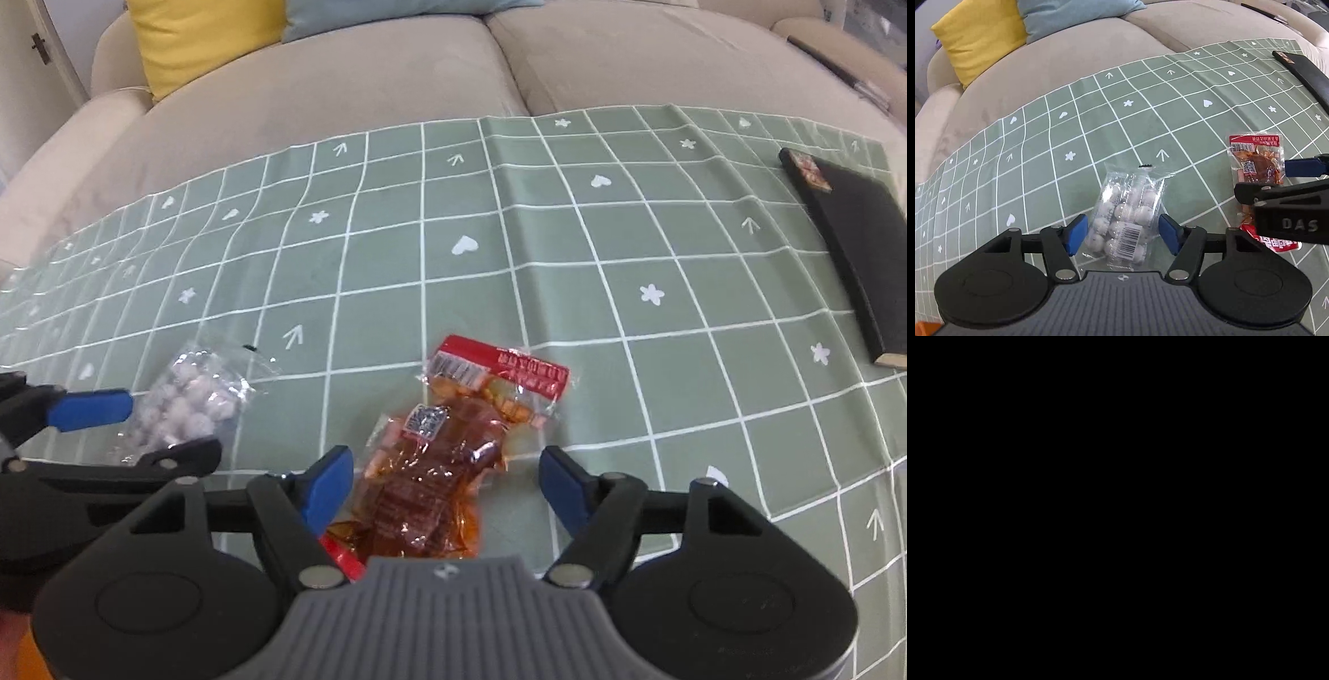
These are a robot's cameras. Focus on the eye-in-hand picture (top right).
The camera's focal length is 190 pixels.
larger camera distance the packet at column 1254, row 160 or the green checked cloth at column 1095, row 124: the green checked cloth
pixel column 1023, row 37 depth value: 20.8 inches
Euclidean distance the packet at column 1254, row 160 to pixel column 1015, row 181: 10.9 inches
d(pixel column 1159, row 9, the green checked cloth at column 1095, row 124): 22.0 inches
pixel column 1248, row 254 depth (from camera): 2.4 inches
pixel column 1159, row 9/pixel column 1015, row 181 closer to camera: pixel column 1015, row 181
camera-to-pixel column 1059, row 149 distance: 9.3 inches
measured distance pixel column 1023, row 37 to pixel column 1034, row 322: 32.3 inches
